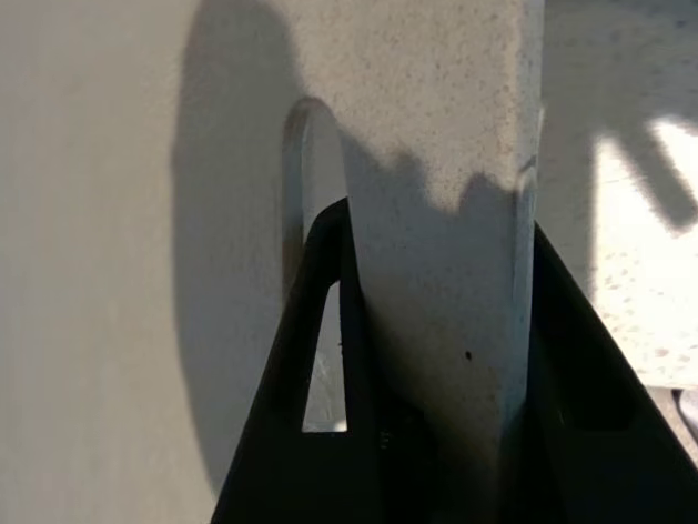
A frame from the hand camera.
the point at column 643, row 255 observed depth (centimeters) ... 26.2
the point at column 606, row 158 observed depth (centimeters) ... 25.7
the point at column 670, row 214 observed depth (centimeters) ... 25.3
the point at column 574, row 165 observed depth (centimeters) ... 26.3
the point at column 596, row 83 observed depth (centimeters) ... 25.1
